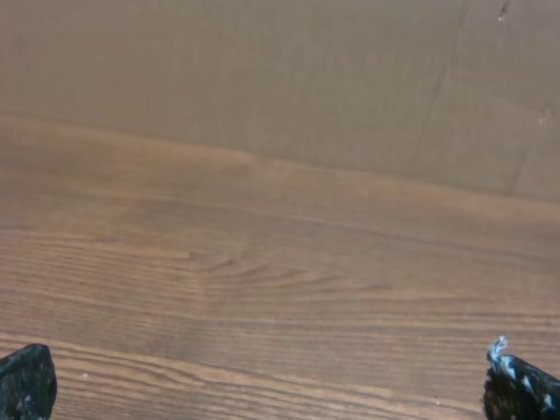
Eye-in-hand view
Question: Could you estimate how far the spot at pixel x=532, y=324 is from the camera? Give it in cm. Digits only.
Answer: 38.4

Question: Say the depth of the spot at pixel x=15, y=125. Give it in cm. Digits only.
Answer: 59.4

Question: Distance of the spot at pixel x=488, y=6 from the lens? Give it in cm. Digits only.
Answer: 52.3

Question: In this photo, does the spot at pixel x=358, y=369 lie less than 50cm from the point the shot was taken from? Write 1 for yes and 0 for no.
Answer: 1

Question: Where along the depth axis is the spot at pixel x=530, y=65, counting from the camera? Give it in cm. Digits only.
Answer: 55.0

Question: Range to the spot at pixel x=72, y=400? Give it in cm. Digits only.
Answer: 26.1

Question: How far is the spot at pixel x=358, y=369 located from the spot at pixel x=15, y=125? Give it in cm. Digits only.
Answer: 54.9

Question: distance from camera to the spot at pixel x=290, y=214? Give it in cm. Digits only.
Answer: 49.0

